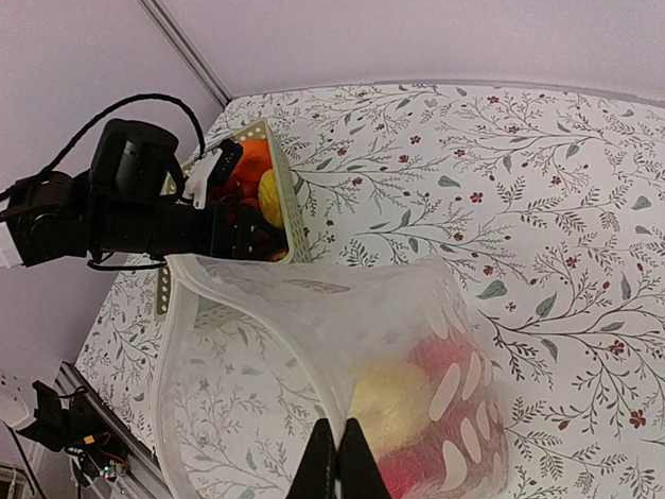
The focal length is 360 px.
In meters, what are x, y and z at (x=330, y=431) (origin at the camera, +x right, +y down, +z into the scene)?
(-0.001, 0.046, 0.083)

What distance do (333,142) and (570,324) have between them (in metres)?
0.438

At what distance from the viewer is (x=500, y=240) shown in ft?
1.252

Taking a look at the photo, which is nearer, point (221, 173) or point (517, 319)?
point (517, 319)

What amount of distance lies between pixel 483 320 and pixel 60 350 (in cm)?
77.9

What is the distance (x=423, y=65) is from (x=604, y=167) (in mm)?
345

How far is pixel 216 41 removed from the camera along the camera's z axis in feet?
2.223

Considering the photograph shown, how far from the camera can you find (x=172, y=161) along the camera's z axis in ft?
0.963

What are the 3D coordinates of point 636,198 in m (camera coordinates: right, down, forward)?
(0.370, -0.062, 0.328)

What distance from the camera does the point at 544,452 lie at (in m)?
0.257

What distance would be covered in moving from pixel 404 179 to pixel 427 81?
22.7cm

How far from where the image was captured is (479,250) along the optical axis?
15.21 inches

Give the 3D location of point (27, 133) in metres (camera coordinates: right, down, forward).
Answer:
(-0.558, -0.210, 0.471)

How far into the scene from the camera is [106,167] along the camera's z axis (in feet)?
0.851

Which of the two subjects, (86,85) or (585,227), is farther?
(86,85)

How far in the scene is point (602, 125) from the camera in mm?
391

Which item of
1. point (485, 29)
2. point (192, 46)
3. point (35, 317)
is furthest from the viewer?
point (192, 46)

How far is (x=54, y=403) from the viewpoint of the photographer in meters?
0.390

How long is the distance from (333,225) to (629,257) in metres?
0.375

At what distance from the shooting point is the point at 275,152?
0.509 metres

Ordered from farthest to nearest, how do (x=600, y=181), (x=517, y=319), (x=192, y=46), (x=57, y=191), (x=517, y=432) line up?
(x=192, y=46)
(x=600, y=181)
(x=517, y=319)
(x=517, y=432)
(x=57, y=191)

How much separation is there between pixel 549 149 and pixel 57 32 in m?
0.864
